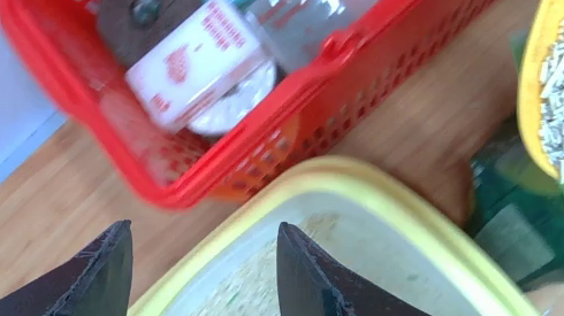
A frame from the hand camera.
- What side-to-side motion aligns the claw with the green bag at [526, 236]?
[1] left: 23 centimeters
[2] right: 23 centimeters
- 2
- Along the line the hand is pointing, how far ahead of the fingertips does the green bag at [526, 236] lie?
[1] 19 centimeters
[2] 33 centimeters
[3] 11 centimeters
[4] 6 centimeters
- 3
